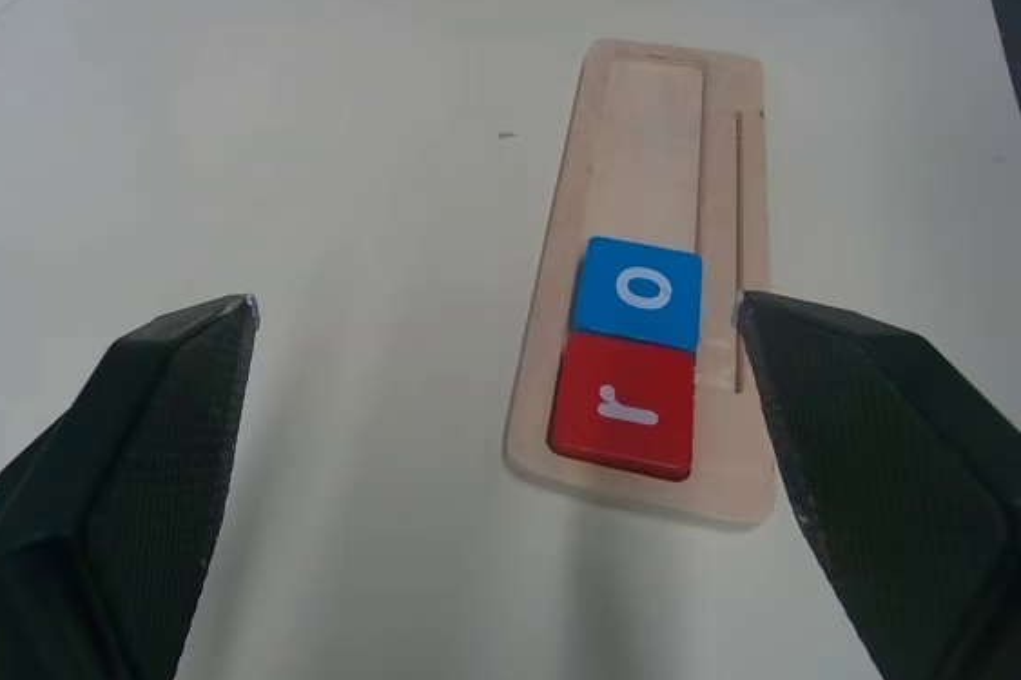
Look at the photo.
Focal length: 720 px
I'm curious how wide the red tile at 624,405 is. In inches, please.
1.2 inches.

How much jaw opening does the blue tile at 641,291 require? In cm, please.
3.1 centimetres.

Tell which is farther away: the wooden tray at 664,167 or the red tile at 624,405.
The wooden tray.

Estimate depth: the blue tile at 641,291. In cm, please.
18.4 centimetres.

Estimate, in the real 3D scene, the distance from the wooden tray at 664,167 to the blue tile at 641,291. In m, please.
0.055 metres.

